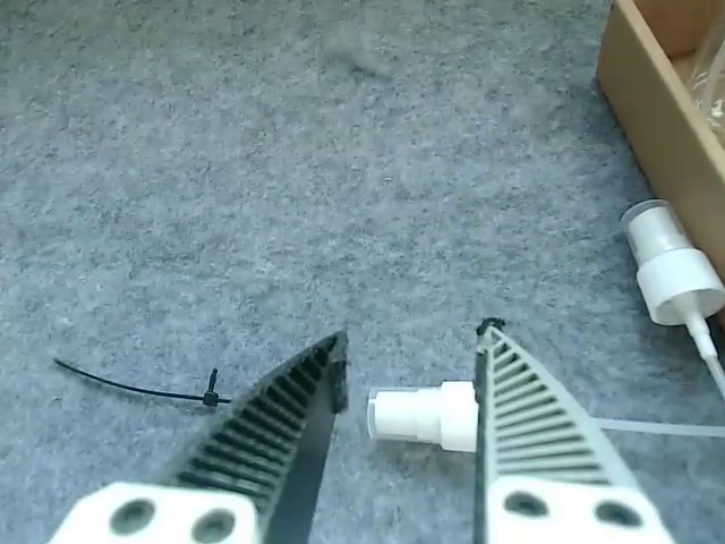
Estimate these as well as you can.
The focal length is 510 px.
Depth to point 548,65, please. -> 0.235m
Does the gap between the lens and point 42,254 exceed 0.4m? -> no
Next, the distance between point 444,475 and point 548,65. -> 0.184m
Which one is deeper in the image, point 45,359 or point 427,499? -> point 45,359
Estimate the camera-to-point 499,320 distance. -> 0.191m
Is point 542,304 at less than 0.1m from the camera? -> no
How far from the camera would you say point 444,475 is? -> 0.173m
